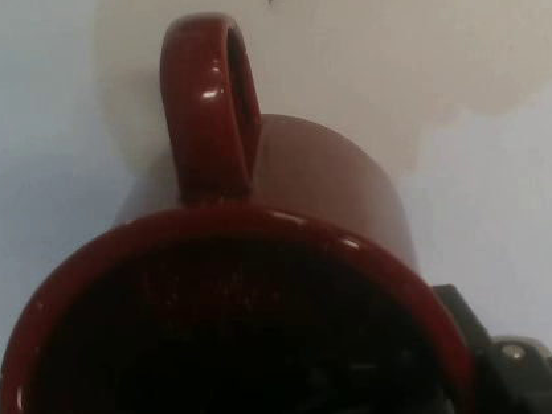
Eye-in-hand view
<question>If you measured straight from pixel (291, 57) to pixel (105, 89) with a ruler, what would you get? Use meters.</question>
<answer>Best guess: 0.066 meters.</answer>
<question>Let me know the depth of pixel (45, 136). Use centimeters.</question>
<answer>Maybe 28.4 centimeters.</answer>
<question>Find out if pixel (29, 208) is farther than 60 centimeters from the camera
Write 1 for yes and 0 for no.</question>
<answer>0</answer>
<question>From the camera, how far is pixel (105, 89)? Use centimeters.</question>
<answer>Somewhere near 27.8 centimeters.</answer>
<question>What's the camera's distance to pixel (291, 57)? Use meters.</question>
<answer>About 0.267 meters from the camera.</answer>
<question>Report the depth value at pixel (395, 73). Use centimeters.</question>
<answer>I'd say 26.3 centimeters.</answer>
